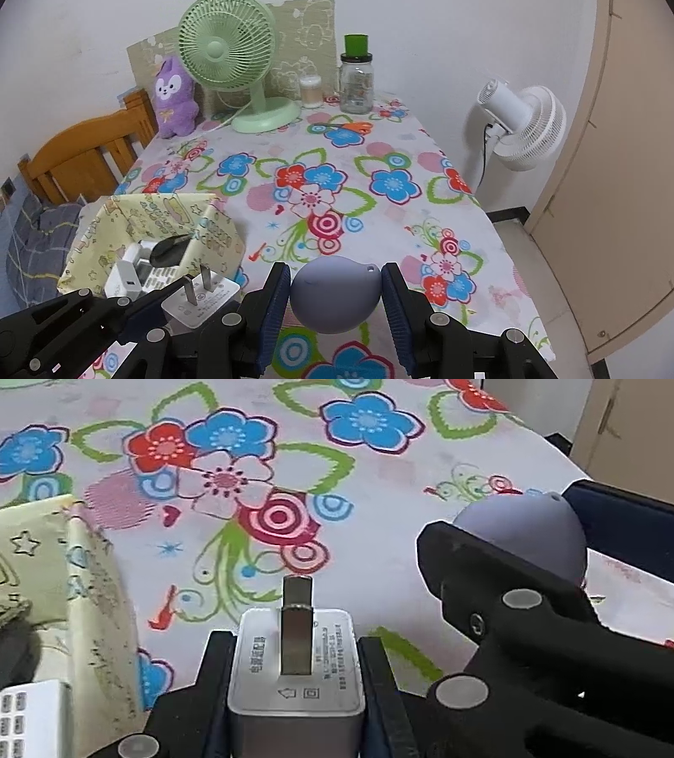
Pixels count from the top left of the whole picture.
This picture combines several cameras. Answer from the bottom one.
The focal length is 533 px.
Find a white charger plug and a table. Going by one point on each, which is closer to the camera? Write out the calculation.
White charger plug: pixel (297, 719), depth ≈ 8.6 cm
Table: pixel (370, 390), depth ≈ 45.8 cm
Comparison: 8.6 < 45.8
Answer: white charger plug
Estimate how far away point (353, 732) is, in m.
0.087
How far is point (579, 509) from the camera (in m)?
0.135
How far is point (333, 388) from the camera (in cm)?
46.2
